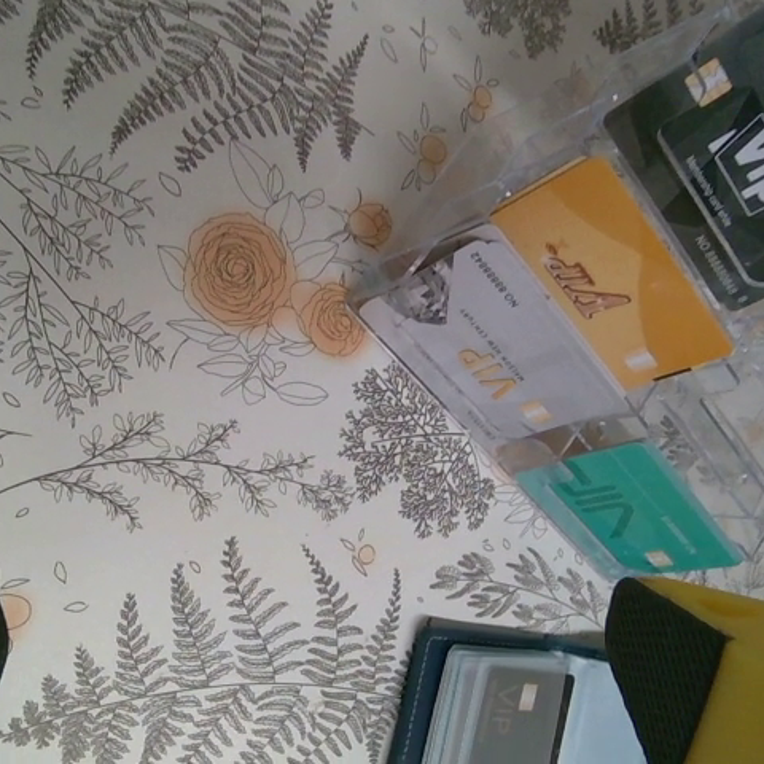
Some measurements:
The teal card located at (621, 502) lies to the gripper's right.
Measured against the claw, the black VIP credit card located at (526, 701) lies right.
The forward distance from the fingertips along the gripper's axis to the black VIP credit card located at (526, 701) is ten centimetres.
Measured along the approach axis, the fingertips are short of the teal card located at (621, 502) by fourteen centimetres.
